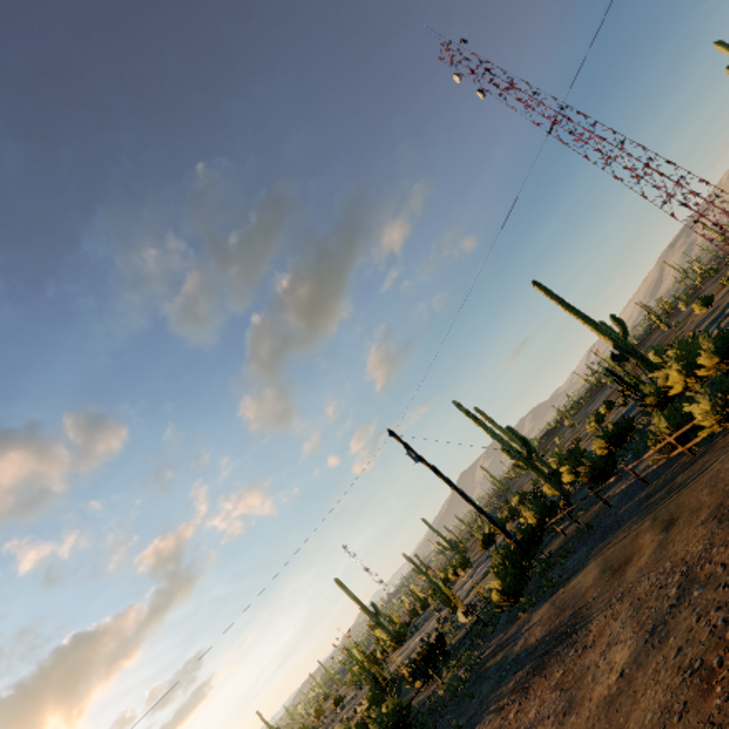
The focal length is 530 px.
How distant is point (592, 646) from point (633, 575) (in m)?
2.09

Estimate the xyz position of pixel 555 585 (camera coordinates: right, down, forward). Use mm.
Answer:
(6343, 7306, 16553)

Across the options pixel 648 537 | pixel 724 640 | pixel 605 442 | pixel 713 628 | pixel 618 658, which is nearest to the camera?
pixel 724 640

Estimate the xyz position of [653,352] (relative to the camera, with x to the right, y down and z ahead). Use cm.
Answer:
(3323, -107, 5844)

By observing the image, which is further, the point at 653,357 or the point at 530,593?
the point at 653,357

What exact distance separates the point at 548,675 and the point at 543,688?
580 millimetres

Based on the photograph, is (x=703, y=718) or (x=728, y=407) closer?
(x=703, y=718)

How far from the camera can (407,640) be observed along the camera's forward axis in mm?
55628

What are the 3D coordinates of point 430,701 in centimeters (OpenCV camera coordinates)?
(260, 1279, 1910)

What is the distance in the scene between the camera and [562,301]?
2812 centimetres

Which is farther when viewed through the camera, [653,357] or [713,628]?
[653,357]

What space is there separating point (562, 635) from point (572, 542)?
8.45 metres

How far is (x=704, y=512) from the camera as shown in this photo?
10383 millimetres

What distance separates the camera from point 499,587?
19.7m

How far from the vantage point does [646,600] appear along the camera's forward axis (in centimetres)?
921

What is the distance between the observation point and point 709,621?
21.7 ft

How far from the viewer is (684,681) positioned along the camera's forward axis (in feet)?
19.6

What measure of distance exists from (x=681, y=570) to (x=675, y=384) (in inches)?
603

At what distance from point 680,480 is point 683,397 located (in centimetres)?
1107

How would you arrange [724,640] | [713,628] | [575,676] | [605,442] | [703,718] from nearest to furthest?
[703,718] → [724,640] → [713,628] → [575,676] → [605,442]

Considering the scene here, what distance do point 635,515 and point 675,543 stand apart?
4.97m

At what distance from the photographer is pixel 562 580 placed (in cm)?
1655

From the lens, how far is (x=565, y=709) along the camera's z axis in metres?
8.60
